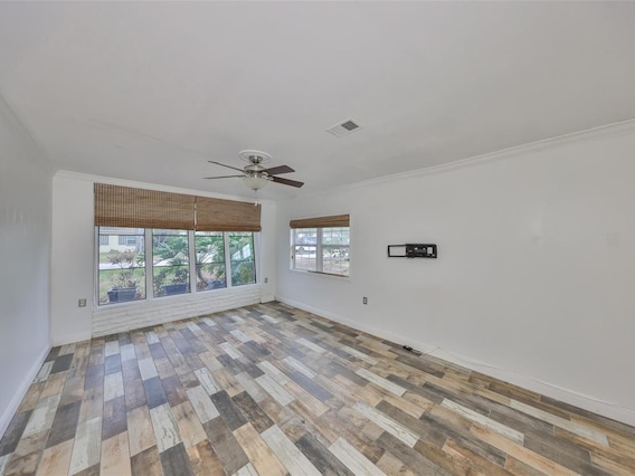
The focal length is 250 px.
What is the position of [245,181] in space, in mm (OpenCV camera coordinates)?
(-788, -625, 2759)

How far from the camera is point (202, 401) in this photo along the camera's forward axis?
7.68 ft

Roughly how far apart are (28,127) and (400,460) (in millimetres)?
4011

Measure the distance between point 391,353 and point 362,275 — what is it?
1.25 metres

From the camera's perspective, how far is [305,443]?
185cm

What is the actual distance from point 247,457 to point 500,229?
10.2 ft

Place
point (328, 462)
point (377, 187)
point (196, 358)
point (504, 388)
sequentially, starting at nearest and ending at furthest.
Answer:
point (328, 462), point (504, 388), point (196, 358), point (377, 187)

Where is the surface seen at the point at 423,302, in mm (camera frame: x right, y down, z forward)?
(1436, 866, 3293)

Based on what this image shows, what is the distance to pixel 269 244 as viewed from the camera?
590cm

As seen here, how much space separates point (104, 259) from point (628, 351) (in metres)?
6.46

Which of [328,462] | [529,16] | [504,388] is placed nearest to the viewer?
[529,16]

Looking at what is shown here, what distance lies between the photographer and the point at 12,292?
2.20 meters

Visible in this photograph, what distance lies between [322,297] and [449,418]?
2.91m

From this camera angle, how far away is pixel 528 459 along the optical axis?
1678 mm

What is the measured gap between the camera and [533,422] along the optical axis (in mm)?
2002

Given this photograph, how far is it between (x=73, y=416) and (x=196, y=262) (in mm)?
2982

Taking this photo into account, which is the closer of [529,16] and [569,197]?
[529,16]

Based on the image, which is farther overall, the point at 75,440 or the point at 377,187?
the point at 377,187

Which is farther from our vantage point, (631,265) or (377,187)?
(377,187)

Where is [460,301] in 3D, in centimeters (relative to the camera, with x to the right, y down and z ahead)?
(174, 77, 295)

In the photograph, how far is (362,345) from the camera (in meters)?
3.47

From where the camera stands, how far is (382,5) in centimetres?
102

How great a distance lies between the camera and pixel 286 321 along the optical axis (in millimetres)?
4483
